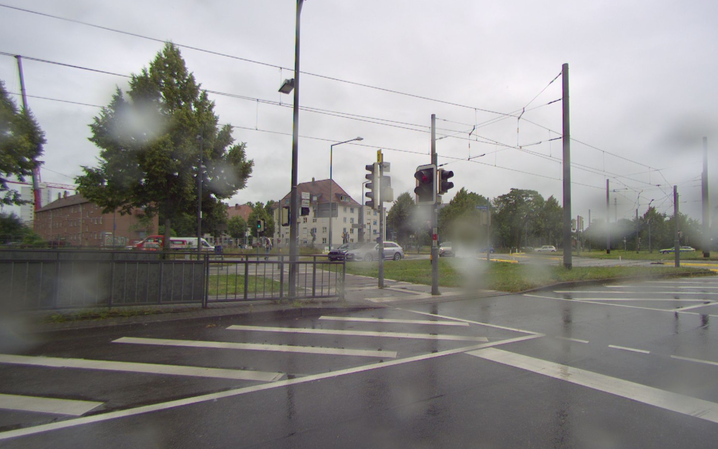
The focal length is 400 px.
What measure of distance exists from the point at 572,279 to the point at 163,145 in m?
22.9

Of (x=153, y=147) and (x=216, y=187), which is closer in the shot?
(x=153, y=147)

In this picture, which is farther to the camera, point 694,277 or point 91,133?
point 91,133

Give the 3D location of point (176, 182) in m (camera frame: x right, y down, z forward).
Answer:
(-12.41, -2.72, 27.33)

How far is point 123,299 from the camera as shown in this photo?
258 inches

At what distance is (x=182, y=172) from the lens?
89.2ft

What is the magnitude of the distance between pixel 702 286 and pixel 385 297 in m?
9.24

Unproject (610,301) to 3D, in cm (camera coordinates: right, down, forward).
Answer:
(559, 164, 860)

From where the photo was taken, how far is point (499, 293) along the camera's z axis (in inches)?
386

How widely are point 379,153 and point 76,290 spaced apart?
8.36 meters

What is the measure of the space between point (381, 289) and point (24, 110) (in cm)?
2633

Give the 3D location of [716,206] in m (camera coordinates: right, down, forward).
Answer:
(65.86, -3.17, 71.04)

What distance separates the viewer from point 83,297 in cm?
628

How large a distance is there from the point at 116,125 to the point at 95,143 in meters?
2.91

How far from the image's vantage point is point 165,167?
25882 millimetres

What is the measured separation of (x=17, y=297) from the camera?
232 inches

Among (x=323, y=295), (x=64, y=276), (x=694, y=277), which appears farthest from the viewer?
(x=694, y=277)

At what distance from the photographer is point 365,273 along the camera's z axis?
15778 millimetres

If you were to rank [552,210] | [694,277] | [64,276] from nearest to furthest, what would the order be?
[64,276] → [694,277] → [552,210]

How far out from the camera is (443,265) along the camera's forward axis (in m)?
19.7

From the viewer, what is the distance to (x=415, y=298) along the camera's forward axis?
343 inches

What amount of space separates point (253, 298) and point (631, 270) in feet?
41.9

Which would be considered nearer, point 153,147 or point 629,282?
point 629,282
